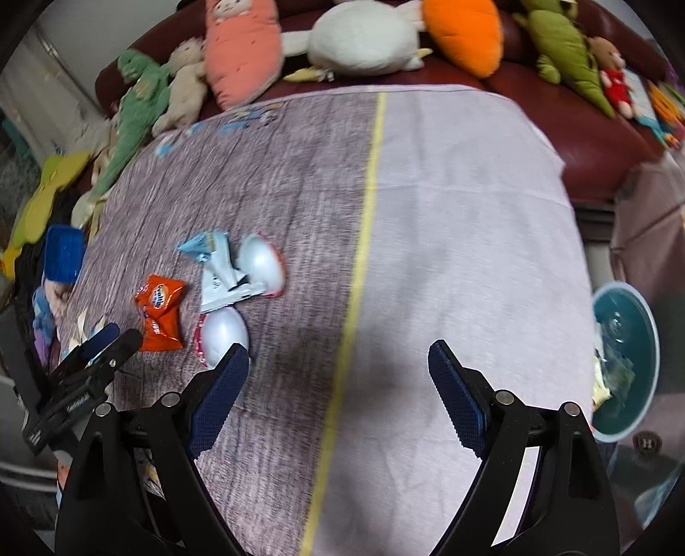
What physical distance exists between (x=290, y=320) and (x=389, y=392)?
0.113 meters

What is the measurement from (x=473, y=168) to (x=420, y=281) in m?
0.164

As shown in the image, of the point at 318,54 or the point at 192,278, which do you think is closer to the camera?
the point at 192,278

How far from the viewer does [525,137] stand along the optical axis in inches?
10.79

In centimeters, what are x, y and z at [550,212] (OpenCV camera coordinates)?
(24.6, -7.3, 22.5)

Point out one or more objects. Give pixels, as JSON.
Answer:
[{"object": "teal bin", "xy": [638, 364]}]

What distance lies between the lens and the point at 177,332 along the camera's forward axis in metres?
0.255

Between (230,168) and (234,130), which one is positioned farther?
(234,130)

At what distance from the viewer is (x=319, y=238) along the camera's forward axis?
0.906ft

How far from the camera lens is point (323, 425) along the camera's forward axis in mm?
198

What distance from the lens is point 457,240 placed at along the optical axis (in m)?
0.238

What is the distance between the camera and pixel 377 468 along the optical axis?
17.4 centimetres

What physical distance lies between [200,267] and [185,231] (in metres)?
0.082

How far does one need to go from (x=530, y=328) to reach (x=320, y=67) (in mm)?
654

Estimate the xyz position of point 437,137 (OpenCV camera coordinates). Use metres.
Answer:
(0.132, -0.185, 0.300)

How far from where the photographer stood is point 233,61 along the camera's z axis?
0.521m

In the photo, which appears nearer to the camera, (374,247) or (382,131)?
(374,247)

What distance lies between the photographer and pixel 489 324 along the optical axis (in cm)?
20.2
